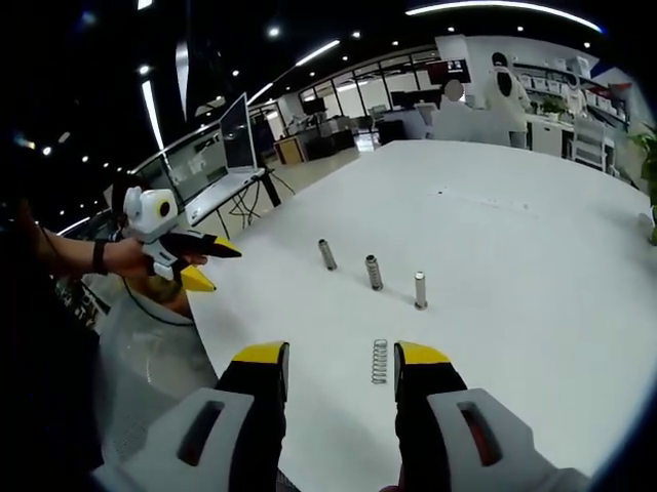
Operator: Check the photo: how much farther is pixel [461, 133] than pixel [238, 124]? (in inches) Tell me briefly.
Robot: Depth difference is 14.9 inches.
Operator: Checking: how far is the loose spring at [380, 360] from my camera right now? (in inches) Tell me briefly.
Robot: Close to 8.8 inches.
Operator: How much distance separates the camera from pixel [253, 237]? (in inches) Tell me briefly.
Robot: I'd say 23.3 inches.
